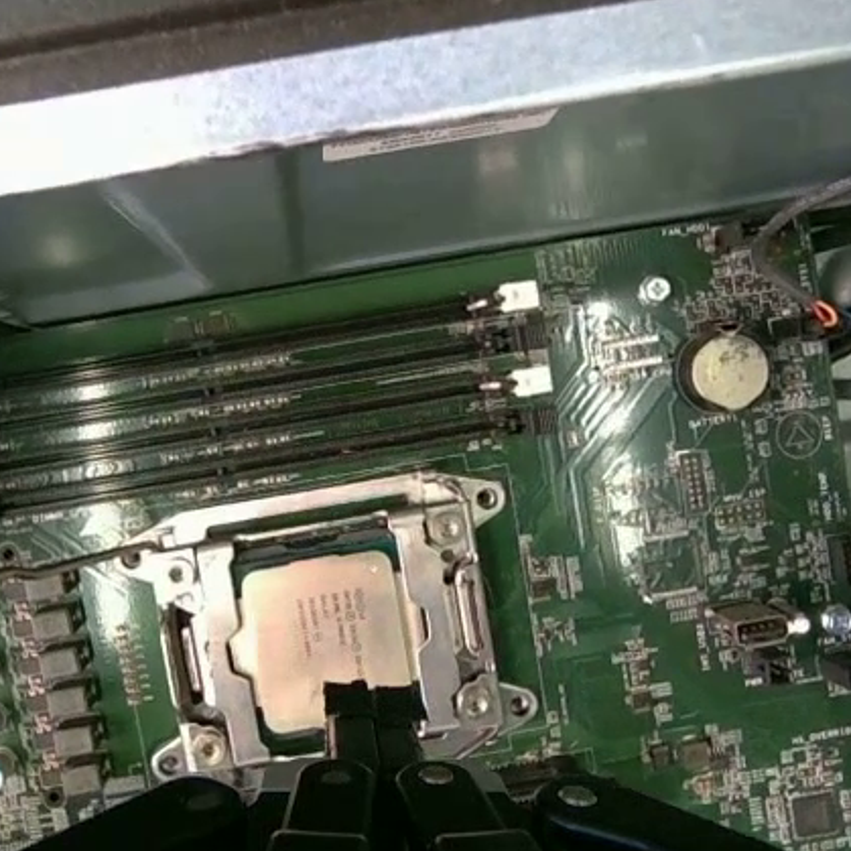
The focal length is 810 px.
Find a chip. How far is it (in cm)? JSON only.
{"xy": [319, 616], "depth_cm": 20.2}
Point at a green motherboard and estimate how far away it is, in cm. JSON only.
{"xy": [622, 388], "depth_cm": 21.0}
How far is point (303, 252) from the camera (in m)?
0.17
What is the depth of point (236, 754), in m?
0.20
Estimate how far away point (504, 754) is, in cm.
21.3
